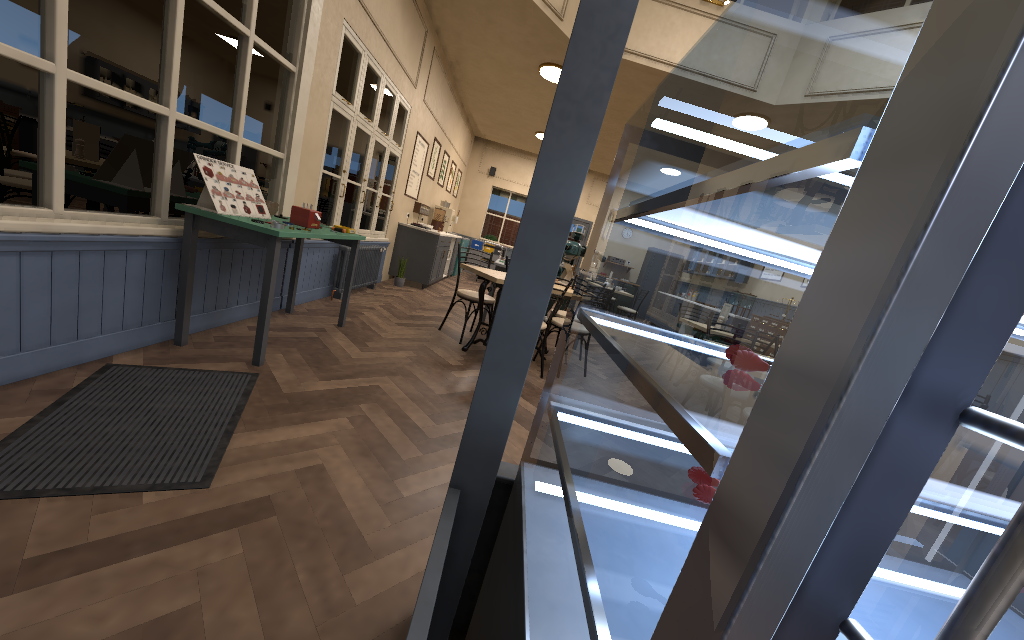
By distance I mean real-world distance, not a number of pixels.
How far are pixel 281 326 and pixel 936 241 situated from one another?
318.3 cm

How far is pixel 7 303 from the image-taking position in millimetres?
1354

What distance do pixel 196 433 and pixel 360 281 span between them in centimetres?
299.9

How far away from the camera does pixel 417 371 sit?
258.6 centimetres

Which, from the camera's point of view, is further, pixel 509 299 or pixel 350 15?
pixel 350 15

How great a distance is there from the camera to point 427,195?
258.84 inches

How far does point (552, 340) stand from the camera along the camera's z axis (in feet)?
15.365

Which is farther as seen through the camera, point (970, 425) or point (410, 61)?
point (410, 61)

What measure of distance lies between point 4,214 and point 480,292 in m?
2.430

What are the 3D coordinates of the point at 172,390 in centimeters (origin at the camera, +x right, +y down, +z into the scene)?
(-153.4, 31.9, 163.7)

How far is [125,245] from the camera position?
1693 millimetres

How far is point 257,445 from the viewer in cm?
145.9

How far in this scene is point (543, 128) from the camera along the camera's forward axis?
744.5 centimetres

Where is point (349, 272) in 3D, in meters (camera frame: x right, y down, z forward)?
(-1.317, -0.385, 2.937)

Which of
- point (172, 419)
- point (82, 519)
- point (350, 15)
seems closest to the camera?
point (82, 519)

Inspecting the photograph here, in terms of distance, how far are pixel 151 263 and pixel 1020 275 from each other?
2685 millimetres

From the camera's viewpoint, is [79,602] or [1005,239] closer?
[1005,239]

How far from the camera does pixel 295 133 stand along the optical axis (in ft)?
8.787

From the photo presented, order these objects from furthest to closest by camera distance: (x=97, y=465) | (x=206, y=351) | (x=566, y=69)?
1. (x=206, y=351)
2. (x=97, y=465)
3. (x=566, y=69)

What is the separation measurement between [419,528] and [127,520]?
0.827 meters

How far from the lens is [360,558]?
1.116 metres

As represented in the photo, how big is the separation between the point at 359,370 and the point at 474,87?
5.951 m

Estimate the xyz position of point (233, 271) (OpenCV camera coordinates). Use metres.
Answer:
(-1.862, -0.324, 2.422)
